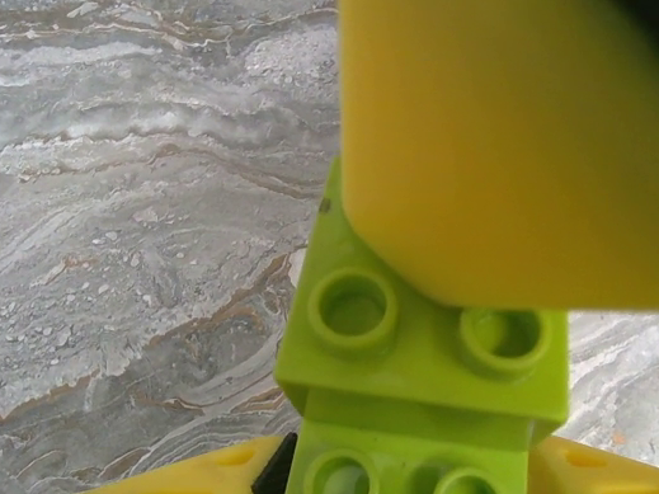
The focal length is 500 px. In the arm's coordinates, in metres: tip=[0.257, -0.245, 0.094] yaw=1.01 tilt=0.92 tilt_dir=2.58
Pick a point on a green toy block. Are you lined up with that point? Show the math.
Green toy block: pixel (420, 390)
Where the gripper would land if lowered vertically: (408, 462)
Error right in the picture ~ 0.002 m
Error up in the picture ~ 0.004 m
Picture right, in the arm's axes = (cos(yaw), sin(yaw)) = (cos(1.01), sin(1.01)) = (0.532, 0.847)
Picture up, in the arm's axes = (-sin(yaw), cos(yaw)) = (-0.847, 0.532)
Move = error right * picture right + error up * picture up = 0.002 * (0.532, 0.847) + 0.004 * (-0.847, 0.532) = (-0.002, 0.004) m
Target = tip + move = (0.257, -0.245) + (-0.002, 0.004) = (0.255, -0.241) m
Distance to move = sqrt((-0.002)**2 + 0.004**2) = 0.004 m
Lined up (within 0.02 m)? 0.004 < 0.02, so yes
